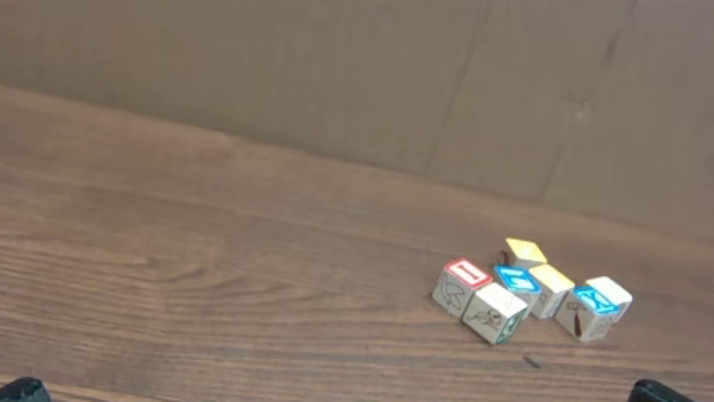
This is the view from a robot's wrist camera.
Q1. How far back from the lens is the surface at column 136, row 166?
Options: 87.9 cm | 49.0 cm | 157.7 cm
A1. 49.0 cm

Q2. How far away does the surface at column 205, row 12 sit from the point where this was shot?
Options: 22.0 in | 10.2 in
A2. 22.0 in

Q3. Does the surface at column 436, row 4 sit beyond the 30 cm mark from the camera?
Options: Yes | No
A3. Yes

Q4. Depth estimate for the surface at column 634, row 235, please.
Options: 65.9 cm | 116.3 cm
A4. 65.9 cm

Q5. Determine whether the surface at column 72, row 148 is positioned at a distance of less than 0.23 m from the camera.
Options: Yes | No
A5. No

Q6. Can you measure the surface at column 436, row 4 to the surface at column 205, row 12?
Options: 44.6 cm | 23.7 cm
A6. 23.7 cm

